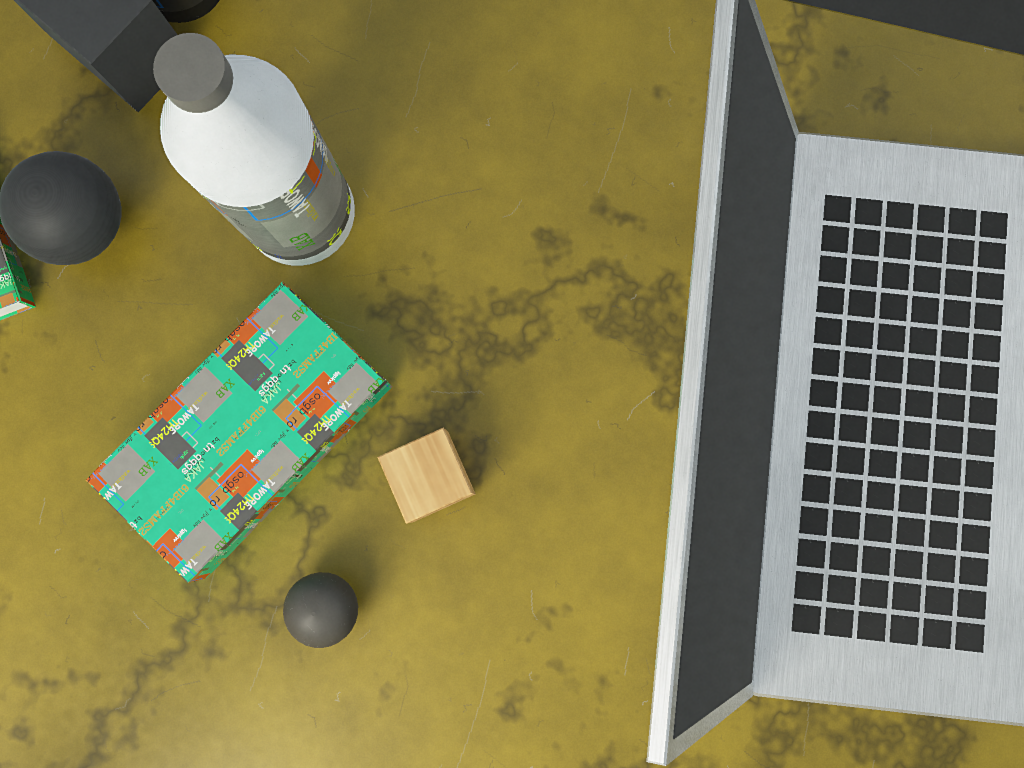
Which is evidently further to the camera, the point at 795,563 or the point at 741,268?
the point at 795,563

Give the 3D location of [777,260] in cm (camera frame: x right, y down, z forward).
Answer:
(15.1, -7.0, 58.5)

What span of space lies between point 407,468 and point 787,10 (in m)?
0.377

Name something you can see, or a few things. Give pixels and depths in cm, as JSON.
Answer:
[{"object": "laptop", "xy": [843, 421], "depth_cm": 61.2}, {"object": "ball", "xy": [60, 208], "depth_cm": 58.0}]

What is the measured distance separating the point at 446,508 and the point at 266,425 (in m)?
0.118

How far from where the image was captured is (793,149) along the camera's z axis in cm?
61.7

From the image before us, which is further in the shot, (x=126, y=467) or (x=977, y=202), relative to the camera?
(x=977, y=202)

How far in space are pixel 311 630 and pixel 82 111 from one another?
1.175ft

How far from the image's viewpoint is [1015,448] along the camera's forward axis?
24.03 inches

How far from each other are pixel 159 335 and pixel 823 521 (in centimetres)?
41.7

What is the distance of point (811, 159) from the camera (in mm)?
632

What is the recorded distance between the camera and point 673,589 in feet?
1.356

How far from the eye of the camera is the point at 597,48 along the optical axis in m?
0.653

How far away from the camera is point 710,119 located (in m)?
0.436

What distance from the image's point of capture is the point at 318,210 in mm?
565

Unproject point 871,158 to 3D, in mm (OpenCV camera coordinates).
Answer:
(221, -138, 631)

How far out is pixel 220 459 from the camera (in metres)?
0.590

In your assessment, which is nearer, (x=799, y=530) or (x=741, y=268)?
(x=741, y=268)
